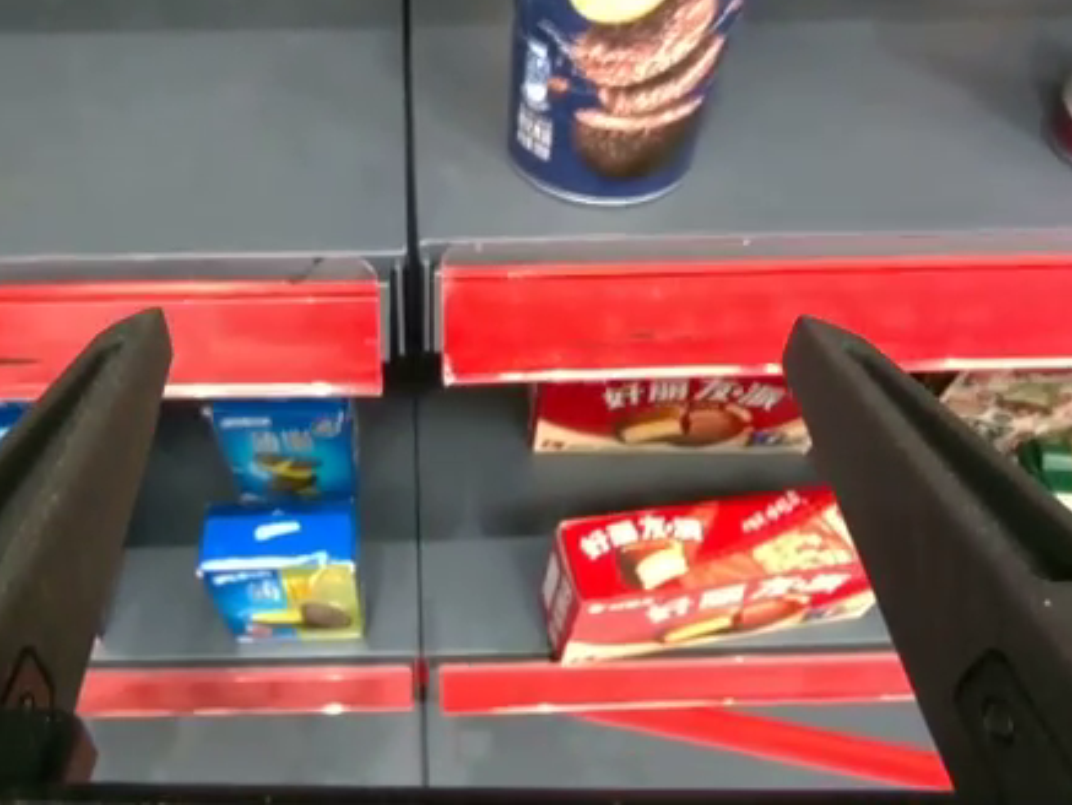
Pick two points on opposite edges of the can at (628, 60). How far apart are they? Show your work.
True span ≈ 6.3 cm
Edge pixels: (513, 56), (716, 64)
Apparent span = sqrt((716 - 513)^2 + (64 - 56)^2) = 203 px
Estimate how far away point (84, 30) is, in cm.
35.2
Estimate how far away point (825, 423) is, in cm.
11.5
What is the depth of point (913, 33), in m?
0.343
